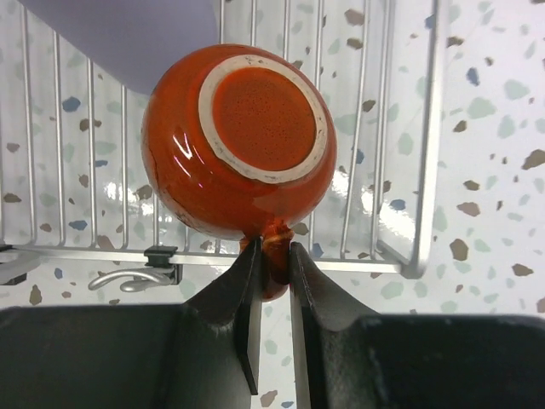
(1) what depth is the orange-red cup at (240,153) at
Measure in cm. Round it. Digits only.
Solution: 12
(2) Looking at this photo, is the spot at (127,235) farther from the camera than the spot at (303,271)?
Solution: yes
(3) Work out how far the spot at (140,319) is from the camera's viewpoint. Measure in cm. Round it. Digits only.
Solution: 3
